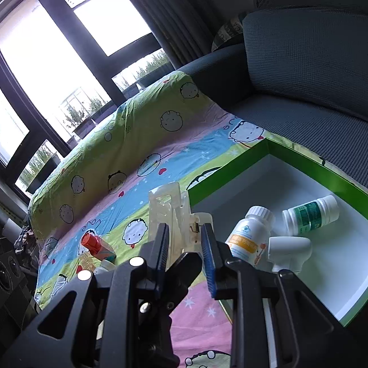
### Estimate the camera's range to the green-labelled white bottle at (309, 214).
About 17.5 centimetres

### Let me know the depth of the amber clip at (87, 261).
About 34.1 centimetres

### If I'm looking through this camera, how far away is the white plug adapter at (289, 249)?
About 15.4 centimetres

